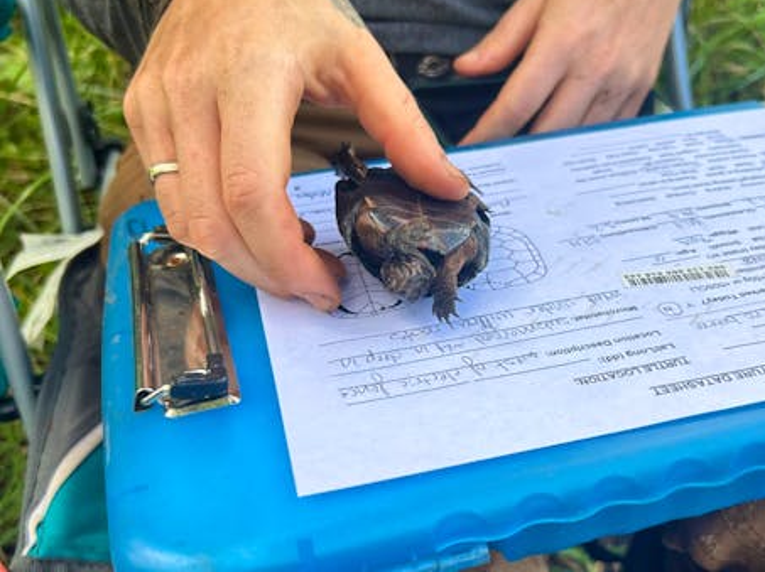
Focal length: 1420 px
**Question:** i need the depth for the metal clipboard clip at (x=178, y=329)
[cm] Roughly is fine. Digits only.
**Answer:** 65

